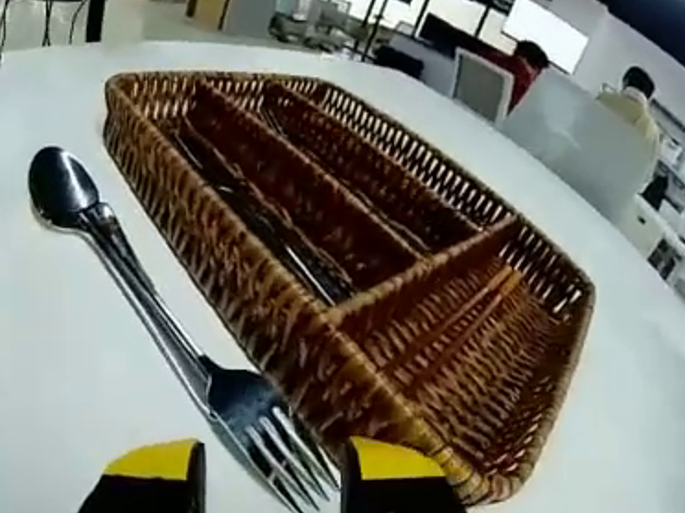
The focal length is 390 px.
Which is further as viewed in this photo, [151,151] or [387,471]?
[151,151]

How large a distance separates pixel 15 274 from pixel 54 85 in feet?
0.989

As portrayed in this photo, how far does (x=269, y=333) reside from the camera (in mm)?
160

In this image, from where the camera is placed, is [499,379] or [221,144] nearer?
[499,379]

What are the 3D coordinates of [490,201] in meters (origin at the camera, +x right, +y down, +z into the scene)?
(0.135, -0.049, 0.331)

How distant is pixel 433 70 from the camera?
3715mm

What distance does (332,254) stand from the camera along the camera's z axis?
24.0 cm

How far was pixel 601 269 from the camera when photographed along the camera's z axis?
0.499 meters

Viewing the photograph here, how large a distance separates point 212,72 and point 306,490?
1.075 feet

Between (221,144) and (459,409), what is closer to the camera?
(459,409)

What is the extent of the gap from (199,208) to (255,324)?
6.1cm

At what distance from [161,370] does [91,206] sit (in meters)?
0.111

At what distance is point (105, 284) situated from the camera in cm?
16.8

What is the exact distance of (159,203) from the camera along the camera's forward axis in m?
0.204

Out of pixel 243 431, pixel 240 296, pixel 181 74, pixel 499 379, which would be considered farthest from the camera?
pixel 181 74

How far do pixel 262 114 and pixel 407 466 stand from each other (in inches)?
13.38

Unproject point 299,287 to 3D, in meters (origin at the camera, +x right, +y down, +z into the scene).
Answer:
(-0.016, 0.012, 0.144)

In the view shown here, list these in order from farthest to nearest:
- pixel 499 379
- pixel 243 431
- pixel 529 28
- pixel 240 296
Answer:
pixel 529 28 > pixel 499 379 > pixel 240 296 > pixel 243 431

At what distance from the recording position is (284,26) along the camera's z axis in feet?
14.902

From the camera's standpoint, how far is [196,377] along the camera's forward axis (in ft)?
0.505

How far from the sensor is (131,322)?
0.524ft

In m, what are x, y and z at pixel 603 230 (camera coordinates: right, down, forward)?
(0.569, -0.059, 0.702)

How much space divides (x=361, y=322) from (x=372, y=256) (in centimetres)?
5.8
